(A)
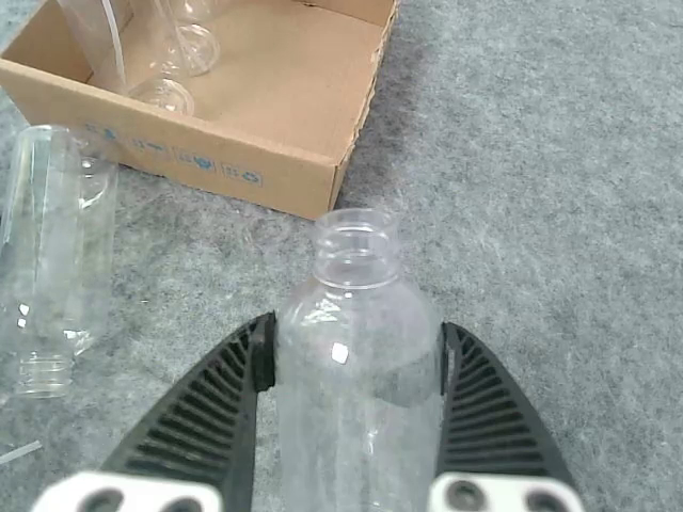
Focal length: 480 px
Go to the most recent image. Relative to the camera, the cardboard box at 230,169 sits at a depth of 0.227 meters.
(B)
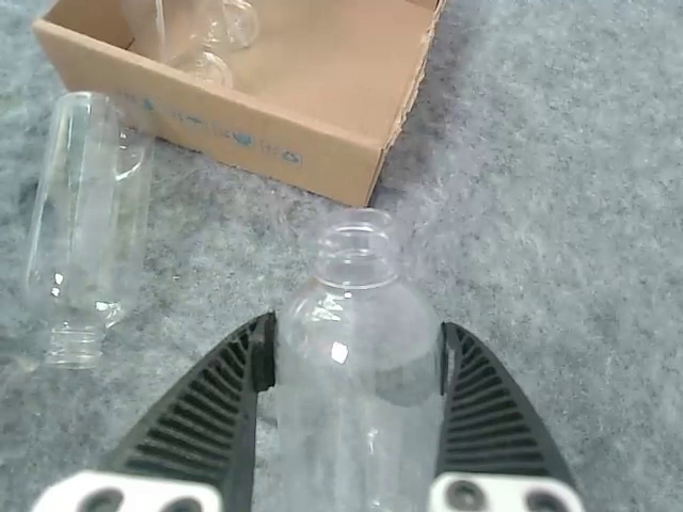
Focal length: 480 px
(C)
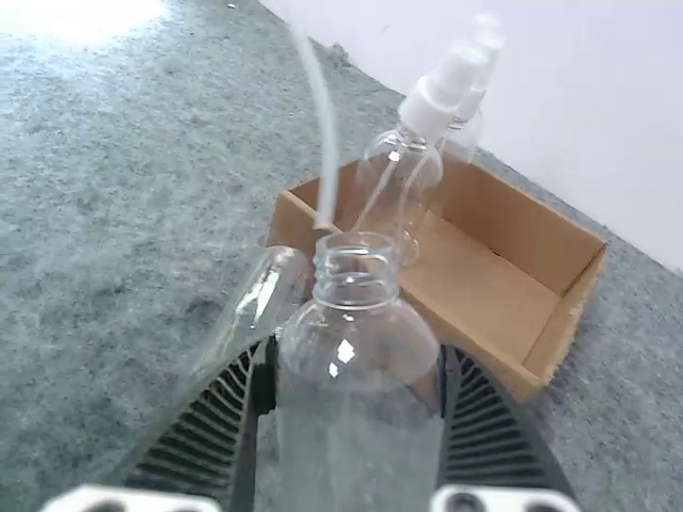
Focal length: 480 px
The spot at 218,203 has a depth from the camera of 0.298 meters.
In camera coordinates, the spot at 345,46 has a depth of 0.559 meters.
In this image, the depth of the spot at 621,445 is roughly 0.265 meters.
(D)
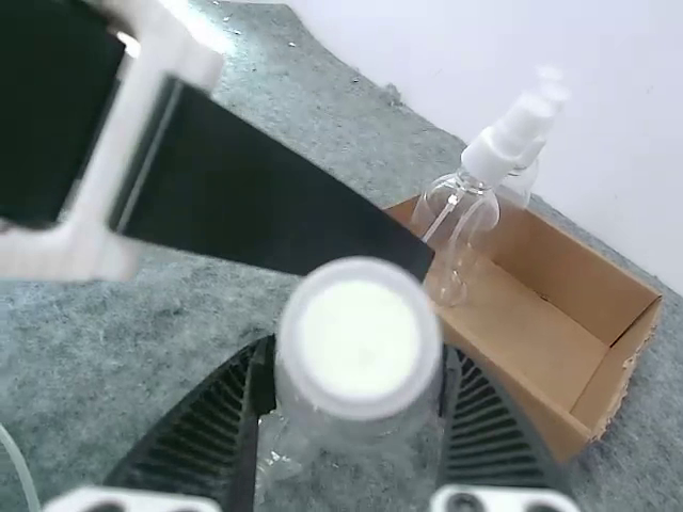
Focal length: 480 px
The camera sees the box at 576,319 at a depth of 0.364 meters.
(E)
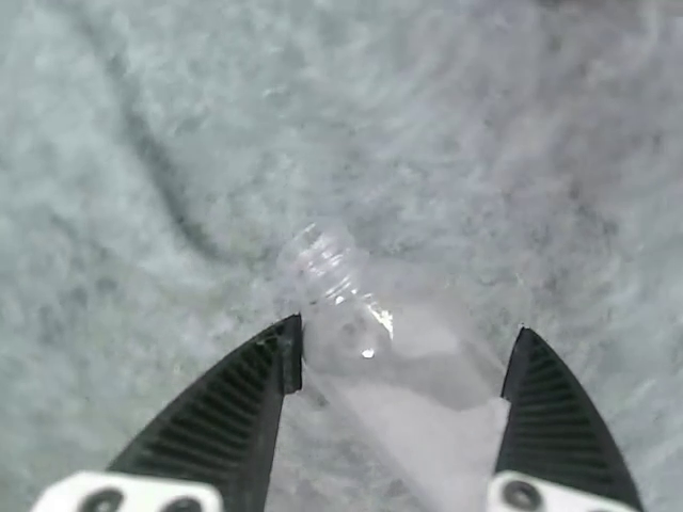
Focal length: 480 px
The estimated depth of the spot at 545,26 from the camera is 0.125 meters.
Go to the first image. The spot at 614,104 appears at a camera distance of 0.301 meters.
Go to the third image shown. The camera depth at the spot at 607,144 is 0.438 meters.
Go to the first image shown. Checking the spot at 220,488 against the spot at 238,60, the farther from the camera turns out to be the spot at 238,60.
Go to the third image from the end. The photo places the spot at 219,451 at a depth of 0.091 meters.
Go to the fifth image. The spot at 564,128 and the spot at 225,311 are 0.108 meters apart.
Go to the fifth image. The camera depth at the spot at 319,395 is 0.144 meters.
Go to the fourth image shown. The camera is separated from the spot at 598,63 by 0.455 meters.
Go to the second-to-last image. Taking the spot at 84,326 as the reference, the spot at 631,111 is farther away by 0.195 meters.
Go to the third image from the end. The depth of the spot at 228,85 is 0.404 meters.
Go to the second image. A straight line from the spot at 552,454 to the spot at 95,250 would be 0.211 meters long.
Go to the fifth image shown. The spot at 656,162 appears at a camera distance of 0.139 meters.
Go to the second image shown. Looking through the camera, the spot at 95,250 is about 0.224 meters away.
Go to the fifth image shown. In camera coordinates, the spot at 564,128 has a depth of 0.133 meters.
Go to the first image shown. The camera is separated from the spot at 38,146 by 0.224 meters.
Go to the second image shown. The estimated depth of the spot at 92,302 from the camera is 0.216 meters.
